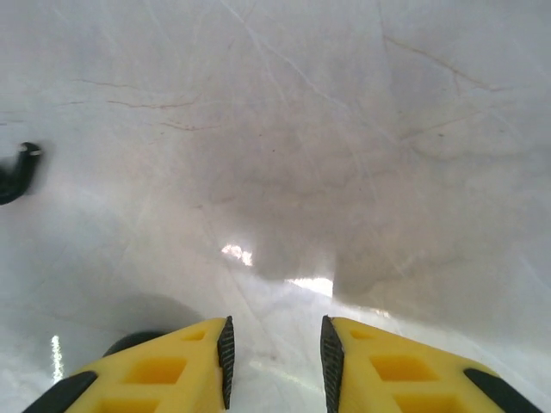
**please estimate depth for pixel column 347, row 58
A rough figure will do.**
3 inches.

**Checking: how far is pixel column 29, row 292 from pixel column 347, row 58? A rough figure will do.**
6 inches.

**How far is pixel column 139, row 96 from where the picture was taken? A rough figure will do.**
4 inches.

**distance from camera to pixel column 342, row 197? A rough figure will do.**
4 inches.

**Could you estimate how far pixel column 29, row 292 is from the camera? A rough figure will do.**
6 inches.

